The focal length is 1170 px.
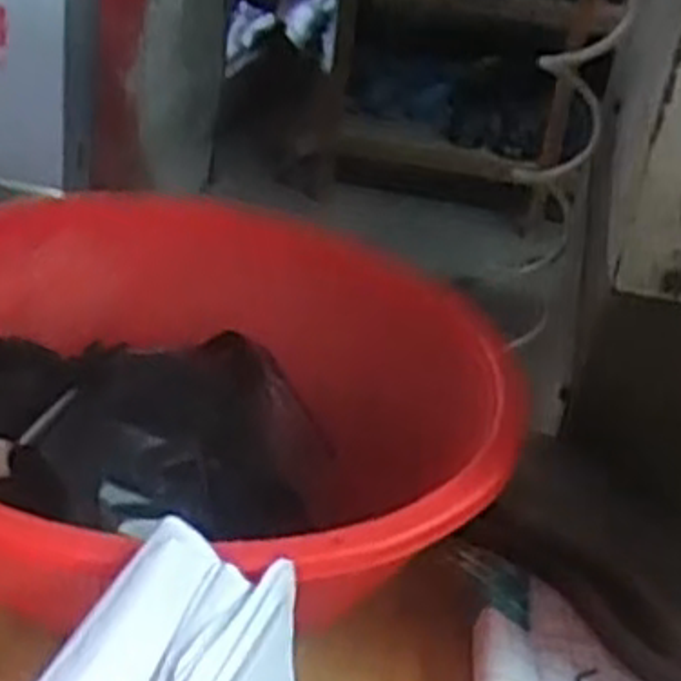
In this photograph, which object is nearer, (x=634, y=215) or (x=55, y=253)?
(x=634, y=215)

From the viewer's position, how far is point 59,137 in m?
2.35

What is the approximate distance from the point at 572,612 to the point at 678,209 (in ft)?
0.82

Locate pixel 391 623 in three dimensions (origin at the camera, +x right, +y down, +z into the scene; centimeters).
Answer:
(3.0, 16.5, 67.8)

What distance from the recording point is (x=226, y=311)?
869 millimetres

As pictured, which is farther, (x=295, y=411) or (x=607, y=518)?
(x=607, y=518)

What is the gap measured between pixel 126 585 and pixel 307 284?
0.40 metres

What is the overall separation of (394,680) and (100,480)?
0.21m

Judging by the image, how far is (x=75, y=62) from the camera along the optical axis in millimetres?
2226

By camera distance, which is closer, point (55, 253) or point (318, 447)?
point (318, 447)

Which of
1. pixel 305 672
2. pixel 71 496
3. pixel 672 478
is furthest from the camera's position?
pixel 672 478

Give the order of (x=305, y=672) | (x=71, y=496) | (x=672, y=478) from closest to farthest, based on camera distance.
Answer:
1. (x=71, y=496)
2. (x=305, y=672)
3. (x=672, y=478)

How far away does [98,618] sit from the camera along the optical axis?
46.2cm

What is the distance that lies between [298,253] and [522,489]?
0.739ft

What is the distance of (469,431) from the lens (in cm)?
90.9

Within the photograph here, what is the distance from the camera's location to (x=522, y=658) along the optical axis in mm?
663

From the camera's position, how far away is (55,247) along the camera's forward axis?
85.2 cm

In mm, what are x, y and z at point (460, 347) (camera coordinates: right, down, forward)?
(88, 6, 873)

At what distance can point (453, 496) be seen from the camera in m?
0.60

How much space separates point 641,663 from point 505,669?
0.273 ft

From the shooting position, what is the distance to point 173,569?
19.54 inches

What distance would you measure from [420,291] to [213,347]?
6.79 inches

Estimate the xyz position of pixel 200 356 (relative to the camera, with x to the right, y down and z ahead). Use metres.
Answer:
(-0.088, 0.010, 0.732)
